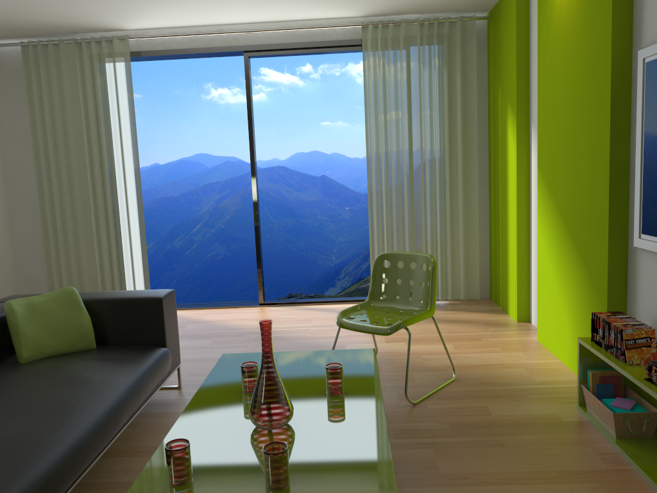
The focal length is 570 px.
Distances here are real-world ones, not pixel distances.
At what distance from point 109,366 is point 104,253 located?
9.45ft

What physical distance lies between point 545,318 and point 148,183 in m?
8.76

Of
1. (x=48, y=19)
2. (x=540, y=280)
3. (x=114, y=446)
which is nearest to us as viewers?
(x=114, y=446)

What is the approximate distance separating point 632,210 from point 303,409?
1.92m

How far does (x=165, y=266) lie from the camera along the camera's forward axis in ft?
36.9

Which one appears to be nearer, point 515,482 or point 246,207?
point 515,482

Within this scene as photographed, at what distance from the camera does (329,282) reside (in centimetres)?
1185

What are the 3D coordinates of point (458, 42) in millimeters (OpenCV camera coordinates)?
(1159, -1823, 5075)

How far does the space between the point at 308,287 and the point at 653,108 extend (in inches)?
378

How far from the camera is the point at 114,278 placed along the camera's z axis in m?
5.46

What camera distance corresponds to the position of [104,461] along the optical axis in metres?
2.62

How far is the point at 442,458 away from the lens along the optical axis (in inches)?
98.9

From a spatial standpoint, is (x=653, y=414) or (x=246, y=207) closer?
(x=653, y=414)

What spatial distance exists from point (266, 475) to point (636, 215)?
2165 mm

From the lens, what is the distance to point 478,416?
2908mm

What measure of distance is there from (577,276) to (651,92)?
45.8 inches

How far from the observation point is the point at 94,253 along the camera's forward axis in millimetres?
5430

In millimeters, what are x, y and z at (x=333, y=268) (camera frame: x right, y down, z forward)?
(100, 459, 11811)

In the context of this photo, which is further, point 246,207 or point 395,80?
point 246,207

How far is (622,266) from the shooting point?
2.94m

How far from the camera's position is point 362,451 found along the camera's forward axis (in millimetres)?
1892

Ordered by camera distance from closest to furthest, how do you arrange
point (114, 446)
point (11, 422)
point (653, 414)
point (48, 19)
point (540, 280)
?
point (11, 422)
point (653, 414)
point (114, 446)
point (540, 280)
point (48, 19)

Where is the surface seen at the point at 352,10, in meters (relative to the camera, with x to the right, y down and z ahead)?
(0.21, -2.01, 4.86)
